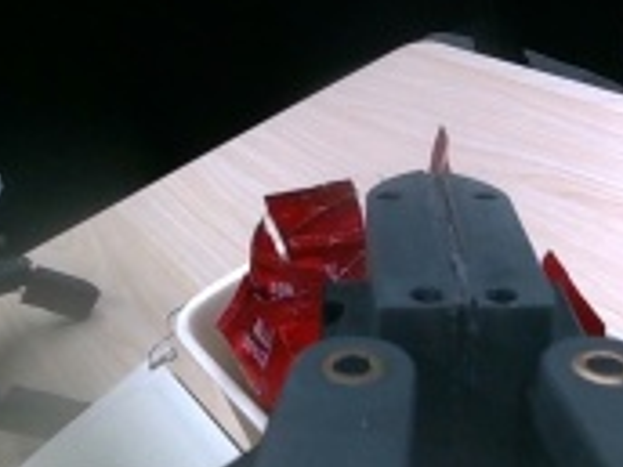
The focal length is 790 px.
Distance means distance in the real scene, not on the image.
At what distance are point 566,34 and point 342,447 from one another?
66.07 inches

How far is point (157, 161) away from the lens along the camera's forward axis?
1458 millimetres

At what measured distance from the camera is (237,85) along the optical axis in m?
1.490

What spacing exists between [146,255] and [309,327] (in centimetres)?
35.3

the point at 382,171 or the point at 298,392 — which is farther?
the point at 382,171

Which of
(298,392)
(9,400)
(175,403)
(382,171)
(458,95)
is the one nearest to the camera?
(298,392)

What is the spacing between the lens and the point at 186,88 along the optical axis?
142.6 centimetres

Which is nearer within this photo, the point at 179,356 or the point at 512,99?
the point at 179,356

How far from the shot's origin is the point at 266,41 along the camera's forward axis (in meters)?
1.488

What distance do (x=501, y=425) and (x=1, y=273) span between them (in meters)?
0.423

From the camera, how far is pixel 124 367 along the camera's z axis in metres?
0.450

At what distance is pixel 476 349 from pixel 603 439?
22 mm

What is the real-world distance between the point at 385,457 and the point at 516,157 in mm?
473

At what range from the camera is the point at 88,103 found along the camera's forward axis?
4.370 feet

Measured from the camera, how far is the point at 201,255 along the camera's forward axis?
1.699 feet

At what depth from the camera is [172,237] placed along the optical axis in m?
0.546

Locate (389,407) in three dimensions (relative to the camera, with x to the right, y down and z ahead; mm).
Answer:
(7, 14, 65)

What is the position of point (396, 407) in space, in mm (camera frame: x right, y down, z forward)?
(7, 14, 65)

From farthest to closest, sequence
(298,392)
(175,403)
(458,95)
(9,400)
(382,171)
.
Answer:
(458,95), (382,171), (9,400), (175,403), (298,392)

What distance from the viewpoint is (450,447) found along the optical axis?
8.5 centimetres

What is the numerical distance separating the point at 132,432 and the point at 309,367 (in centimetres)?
17.5

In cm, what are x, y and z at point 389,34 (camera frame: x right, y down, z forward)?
(16.7, -42.3, 164.3)
